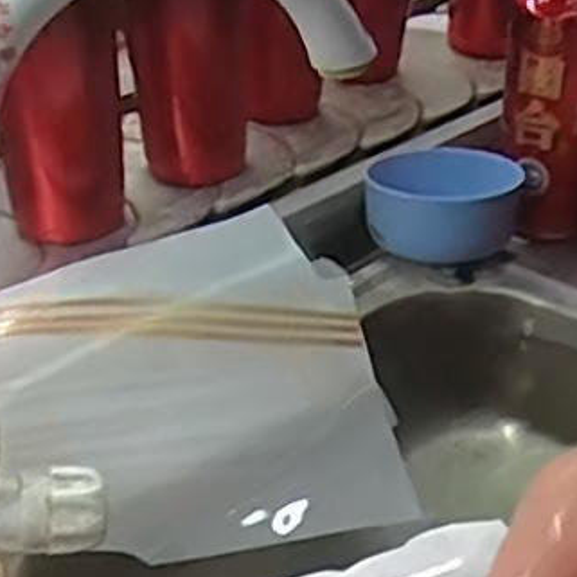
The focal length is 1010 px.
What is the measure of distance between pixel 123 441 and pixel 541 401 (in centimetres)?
28.8

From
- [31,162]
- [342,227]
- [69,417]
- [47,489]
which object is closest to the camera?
[47,489]

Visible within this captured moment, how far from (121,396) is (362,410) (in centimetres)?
15.4

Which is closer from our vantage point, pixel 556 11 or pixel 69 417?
pixel 69 417

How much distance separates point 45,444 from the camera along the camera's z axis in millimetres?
537

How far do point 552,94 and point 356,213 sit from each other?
0.151 m

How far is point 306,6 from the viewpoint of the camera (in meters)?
0.406

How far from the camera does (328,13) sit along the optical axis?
0.409 meters

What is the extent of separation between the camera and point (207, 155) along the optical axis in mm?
730

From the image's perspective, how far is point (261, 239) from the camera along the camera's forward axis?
0.672 metres

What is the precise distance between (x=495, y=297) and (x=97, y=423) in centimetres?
27.9

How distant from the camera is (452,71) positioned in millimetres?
929

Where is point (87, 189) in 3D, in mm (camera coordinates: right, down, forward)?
(-131, -64, 662)

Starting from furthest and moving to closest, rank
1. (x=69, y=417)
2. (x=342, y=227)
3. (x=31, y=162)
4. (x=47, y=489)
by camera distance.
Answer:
(x=342, y=227) → (x=31, y=162) → (x=69, y=417) → (x=47, y=489)

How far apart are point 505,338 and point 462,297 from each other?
4.0 centimetres

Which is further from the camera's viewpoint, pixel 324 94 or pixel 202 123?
pixel 324 94

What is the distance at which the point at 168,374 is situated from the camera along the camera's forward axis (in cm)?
58.7

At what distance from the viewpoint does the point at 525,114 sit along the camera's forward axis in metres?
0.693

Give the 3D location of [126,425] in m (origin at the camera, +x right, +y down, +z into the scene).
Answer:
(-0.091, 0.077, 0.565)

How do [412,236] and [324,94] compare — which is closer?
[412,236]

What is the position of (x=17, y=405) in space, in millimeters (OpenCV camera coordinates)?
(-145, 63, 536)

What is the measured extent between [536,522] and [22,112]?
0.528 metres

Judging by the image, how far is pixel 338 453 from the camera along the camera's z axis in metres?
0.615
